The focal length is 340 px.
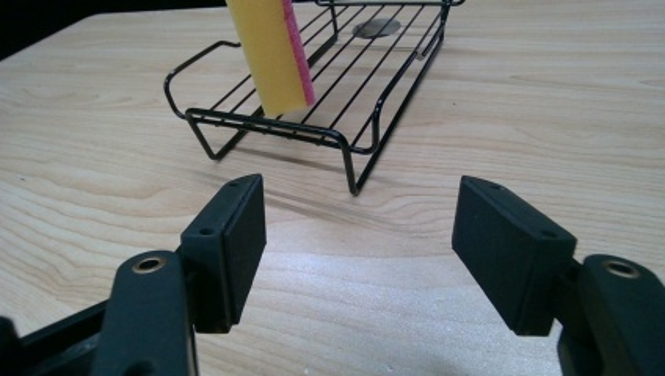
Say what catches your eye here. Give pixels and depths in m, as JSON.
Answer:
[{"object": "sponge", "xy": [270, 50], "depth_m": 0.173}, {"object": "rack", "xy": [330, 101], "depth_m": 0.268}]

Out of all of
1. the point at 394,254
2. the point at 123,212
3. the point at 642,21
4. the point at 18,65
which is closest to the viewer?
the point at 394,254

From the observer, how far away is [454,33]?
30.9 centimetres

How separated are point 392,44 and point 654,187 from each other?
0.728 ft

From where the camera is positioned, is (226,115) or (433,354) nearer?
(433,354)

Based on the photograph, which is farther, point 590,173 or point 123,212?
point 123,212

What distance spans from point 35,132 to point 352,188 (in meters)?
0.330

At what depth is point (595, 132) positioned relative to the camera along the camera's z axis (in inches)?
7.66

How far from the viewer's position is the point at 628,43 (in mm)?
251

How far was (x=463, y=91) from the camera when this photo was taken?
0.244 meters

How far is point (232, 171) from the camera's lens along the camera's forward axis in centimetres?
22.8

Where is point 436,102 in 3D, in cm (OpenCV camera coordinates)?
(7.4, -6.0, 24.0)

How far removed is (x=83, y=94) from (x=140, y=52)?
0.097 m

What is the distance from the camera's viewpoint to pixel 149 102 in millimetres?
322

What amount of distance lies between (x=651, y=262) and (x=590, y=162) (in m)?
0.061

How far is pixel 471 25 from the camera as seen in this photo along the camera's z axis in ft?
1.031

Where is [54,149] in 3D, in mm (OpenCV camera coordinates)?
(-242, -33, 295)

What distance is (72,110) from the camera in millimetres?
342
